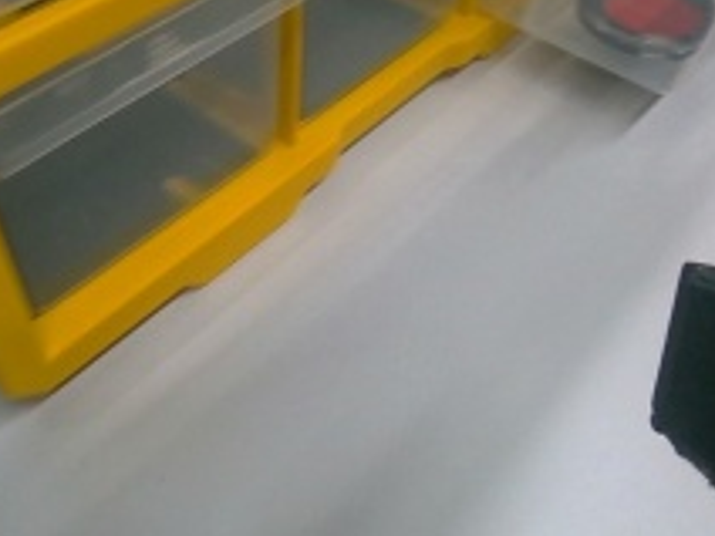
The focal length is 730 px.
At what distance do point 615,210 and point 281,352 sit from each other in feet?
0.483

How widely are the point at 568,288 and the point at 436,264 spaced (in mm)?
47

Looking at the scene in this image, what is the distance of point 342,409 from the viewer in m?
0.238

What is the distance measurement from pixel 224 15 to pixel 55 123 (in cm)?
5.9

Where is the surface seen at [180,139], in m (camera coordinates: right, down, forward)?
(-0.057, -0.041, 0.228)

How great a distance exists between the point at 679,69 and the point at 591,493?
172mm

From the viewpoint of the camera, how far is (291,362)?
0.247 meters

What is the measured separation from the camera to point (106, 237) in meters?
0.222

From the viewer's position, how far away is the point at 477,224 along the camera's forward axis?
296 millimetres

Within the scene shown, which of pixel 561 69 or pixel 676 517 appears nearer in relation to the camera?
pixel 676 517

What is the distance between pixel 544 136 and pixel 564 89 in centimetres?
3.7

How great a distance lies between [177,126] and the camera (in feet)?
0.730

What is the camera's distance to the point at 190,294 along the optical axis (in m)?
0.259

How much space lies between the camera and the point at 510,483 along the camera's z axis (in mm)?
230

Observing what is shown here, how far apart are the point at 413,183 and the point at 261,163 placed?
6.9 cm

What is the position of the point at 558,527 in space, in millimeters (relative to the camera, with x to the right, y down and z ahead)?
(55, 74, 223)

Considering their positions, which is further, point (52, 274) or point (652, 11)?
point (652, 11)

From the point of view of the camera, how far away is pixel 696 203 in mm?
314

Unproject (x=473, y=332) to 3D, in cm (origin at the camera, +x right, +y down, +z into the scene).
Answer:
(3.8, 2.2, 26.3)

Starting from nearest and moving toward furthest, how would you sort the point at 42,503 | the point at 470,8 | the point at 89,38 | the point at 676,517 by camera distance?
the point at 89,38 < the point at 42,503 < the point at 676,517 < the point at 470,8

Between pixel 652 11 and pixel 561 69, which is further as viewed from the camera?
pixel 561 69

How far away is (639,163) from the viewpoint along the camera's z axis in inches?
12.82

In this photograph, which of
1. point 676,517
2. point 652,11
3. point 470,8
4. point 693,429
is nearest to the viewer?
point 693,429
